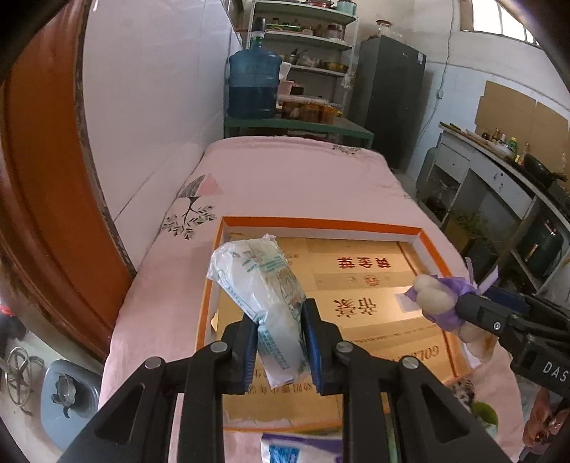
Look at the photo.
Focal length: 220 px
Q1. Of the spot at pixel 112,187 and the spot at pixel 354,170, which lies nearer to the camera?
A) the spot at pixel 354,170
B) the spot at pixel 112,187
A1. B

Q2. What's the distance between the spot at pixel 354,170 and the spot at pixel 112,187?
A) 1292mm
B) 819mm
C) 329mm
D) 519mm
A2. D

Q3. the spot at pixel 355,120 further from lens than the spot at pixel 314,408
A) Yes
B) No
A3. A

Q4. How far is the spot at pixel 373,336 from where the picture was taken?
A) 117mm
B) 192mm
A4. B

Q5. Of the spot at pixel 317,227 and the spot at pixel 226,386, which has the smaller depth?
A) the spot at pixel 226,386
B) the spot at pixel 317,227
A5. A

